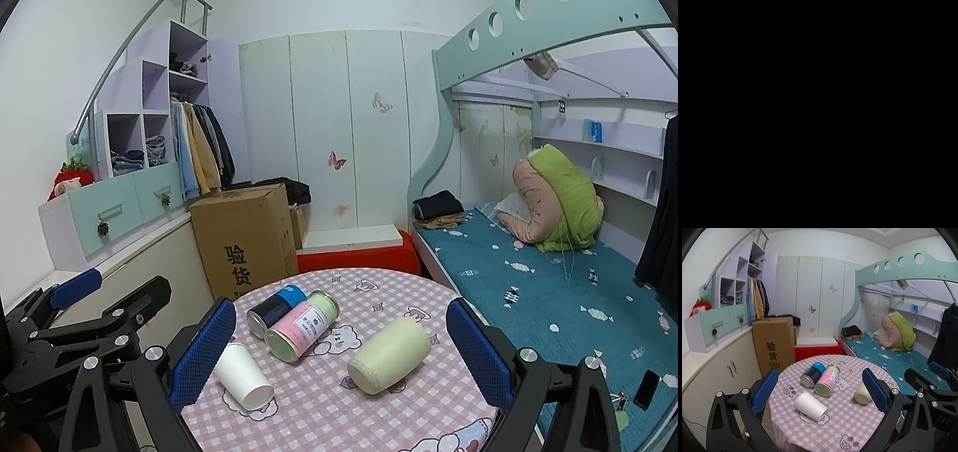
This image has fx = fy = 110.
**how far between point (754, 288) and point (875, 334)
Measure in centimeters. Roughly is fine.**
196

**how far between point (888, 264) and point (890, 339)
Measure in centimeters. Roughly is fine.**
105

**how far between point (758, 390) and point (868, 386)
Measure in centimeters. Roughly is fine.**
10

